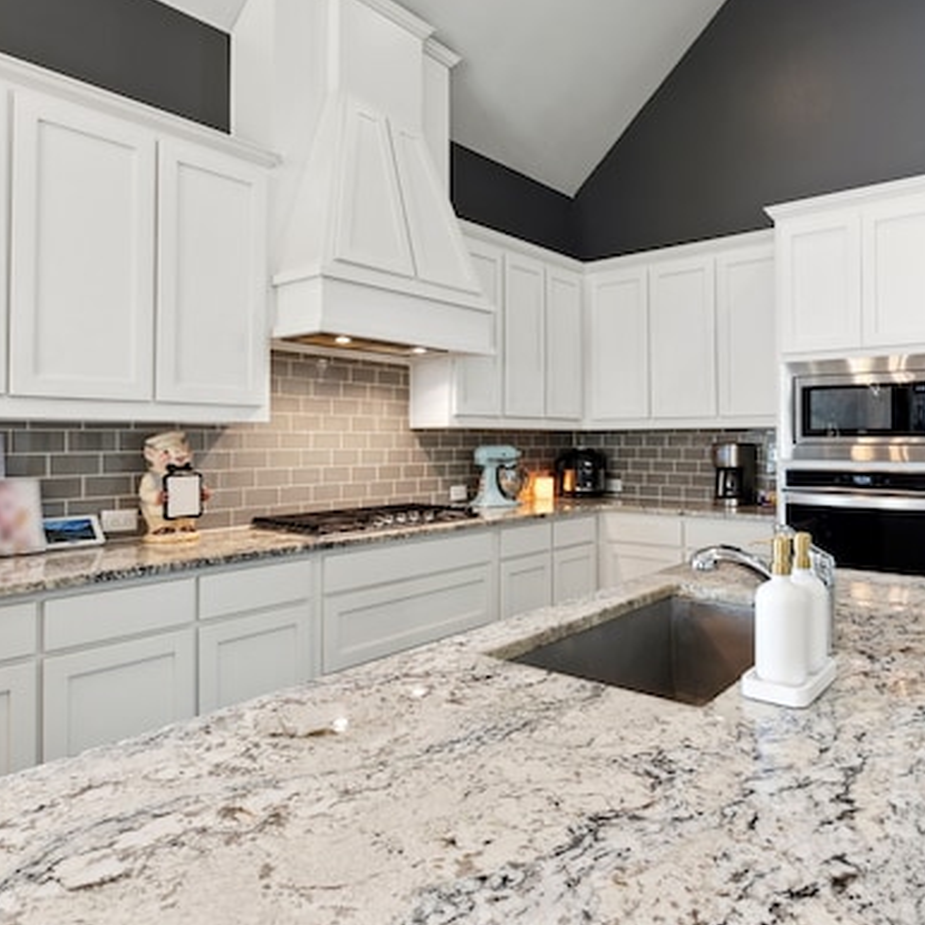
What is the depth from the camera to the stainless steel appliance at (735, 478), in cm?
412.1
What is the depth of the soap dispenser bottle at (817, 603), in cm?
107.2
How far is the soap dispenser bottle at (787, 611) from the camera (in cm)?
103.5
